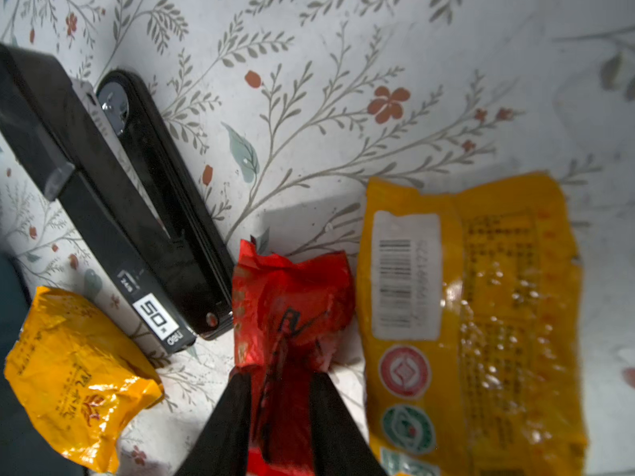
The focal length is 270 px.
Input: I'd like the distance from the camera to the spot at (260, 191). Measure in centimeters. A rough figure will do. Leave out the unit.
Output: 14
Input: What is the distance between the camera and the spot at (20, 82)? Measure in centimeters. A rough figure will do. Leave out the unit.
Output: 9
Input: Does the spot at (567, 417) lie farther from the camera than the spot at (426, 113)?
Output: no
Input: the spot at (549, 347) vs the spot at (168, 258), which is further away
Output: spot at (168, 258)
Input: Range to the spot at (468, 378)? Measure in centimeters. A rough figure will do. Leave out the unit.
Output: 9
Input: I'd like to know the distance between the spot at (426, 113) and the spot at (20, 82). Measure in centimeters. A rough figure will do. Leave out the unit.
Output: 17
Input: I need the actual distance from the spot at (168, 258) to the spot at (549, 347), not the on-screen one. Measure in centimeters. A rough figure will do. Leave out the unit.
Output: 14
